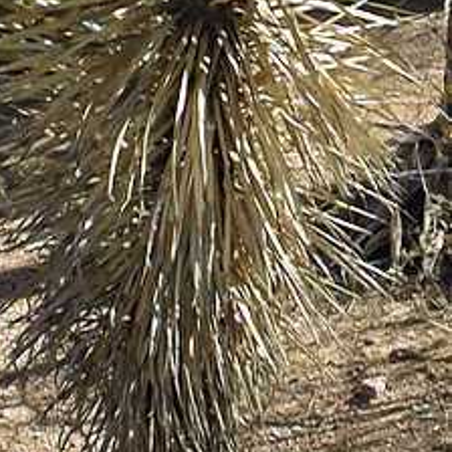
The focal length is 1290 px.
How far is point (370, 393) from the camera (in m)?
4.70
